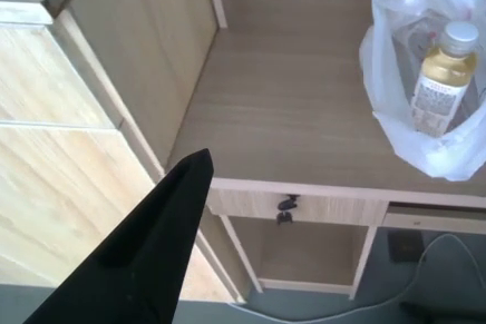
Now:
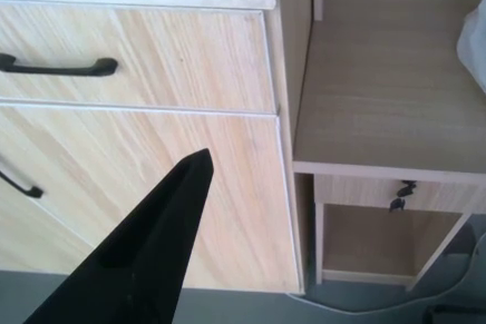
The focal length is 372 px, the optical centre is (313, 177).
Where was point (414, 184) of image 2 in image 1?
[296, 197]
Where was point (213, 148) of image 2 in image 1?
[73, 161]
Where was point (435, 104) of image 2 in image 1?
[325, 114]
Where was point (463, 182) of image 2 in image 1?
[341, 195]
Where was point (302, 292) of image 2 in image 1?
[241, 301]
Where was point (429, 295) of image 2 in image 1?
[372, 304]
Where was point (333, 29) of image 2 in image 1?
[238, 37]
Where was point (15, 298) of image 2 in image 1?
out of view
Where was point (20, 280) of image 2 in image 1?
out of view
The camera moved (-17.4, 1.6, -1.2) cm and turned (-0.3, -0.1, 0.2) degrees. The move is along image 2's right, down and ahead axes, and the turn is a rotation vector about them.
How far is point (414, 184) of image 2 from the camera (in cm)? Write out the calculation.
Match in image 1: (296, 197)
Lens distortion: small
With the camera's turn undone = (296, 197) rotated by (0.3, 0.1, -0.2) degrees = (297, 195)
Parallax in x = 297 − 414 = -117 px
Pixels from centre = 297 − 313 = -16 px
Depth = (focal length × move right − pixels from centre × move ahead) ÷ parallax = (372 × (-17.4) − (-16) × (-1.2)) ÷ (-117) = (-6472.8 − 19.2) ÷ (-117) = -6492 ÷ (-117) = 55.5 cm
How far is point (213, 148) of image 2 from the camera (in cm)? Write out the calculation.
Match in image 1: (73, 161)
Lens distortion: small
With the camera's turn undone = (73, 161) rotated by (0.3, 0.1, -0.2) degrees = (74, 160)
Parallax in x = 74 − 213 = -139 px
Pixels from centre = 74 − 313 = -239 px
Depth = (focal length × move right − pixels from centre × move ahead) ÷ parallax = (372 × (-17.4) − (-239) × (-1.2)) ÷ (-139) = (-6472.8 − 286.8) ÷ (-139) = -6759.6 ÷ (-139) = 48.6 cm
